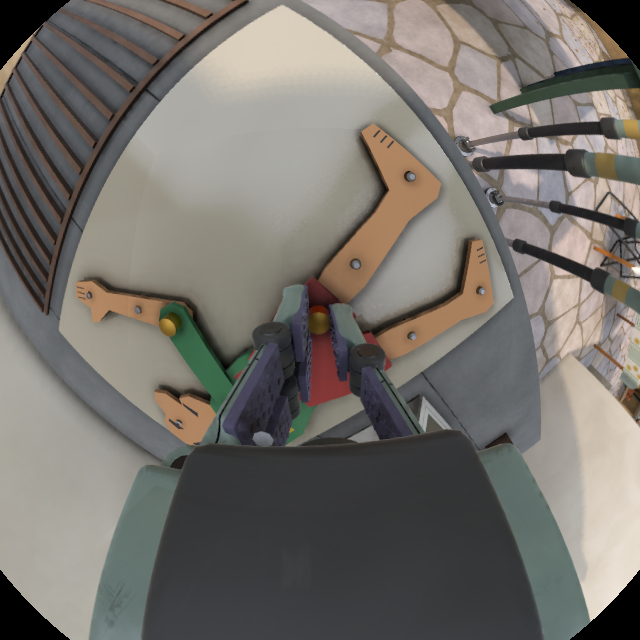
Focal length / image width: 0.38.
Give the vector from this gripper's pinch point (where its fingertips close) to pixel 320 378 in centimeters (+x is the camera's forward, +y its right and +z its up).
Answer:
(4.7, 0.0, -3.7)

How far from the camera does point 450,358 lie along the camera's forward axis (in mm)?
209

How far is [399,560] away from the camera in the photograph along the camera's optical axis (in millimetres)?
11

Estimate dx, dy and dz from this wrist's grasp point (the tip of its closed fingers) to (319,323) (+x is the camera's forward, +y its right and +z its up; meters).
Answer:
(0.007, 0.000, 0.005)

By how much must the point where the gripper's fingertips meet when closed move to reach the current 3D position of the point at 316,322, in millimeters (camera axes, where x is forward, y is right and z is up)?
(7, -2, 6)

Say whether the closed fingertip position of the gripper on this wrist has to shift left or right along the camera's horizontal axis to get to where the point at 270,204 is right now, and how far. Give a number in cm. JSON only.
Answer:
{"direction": "left", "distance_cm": 3.0}

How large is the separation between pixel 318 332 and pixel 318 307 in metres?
0.015

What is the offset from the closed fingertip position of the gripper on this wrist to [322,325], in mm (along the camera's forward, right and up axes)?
(7, 1, 4)

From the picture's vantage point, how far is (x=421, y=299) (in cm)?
16.9

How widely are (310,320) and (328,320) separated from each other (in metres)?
0.010

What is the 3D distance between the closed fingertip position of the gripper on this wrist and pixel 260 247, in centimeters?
6.7

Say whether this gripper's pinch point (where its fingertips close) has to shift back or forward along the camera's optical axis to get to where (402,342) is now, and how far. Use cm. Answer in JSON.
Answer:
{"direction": "forward", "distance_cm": 4.0}

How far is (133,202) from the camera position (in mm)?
125

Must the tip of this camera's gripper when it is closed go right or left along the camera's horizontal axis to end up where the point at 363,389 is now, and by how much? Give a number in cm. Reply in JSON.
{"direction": "right", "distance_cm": 1.7}

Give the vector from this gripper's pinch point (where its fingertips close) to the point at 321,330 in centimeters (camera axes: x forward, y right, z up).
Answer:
(0.9, 0.1, 0.1)

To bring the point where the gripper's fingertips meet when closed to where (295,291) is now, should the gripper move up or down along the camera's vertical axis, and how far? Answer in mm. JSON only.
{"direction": "up", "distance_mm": 22}

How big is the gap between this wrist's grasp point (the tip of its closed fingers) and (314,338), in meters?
0.031

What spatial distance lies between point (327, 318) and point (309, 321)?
0.010 meters

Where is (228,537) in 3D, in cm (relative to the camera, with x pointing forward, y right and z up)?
(1.3, -0.7, -1.7)

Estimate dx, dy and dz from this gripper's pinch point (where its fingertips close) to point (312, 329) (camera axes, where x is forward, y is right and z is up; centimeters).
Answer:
(0.9, -0.4, 0.2)
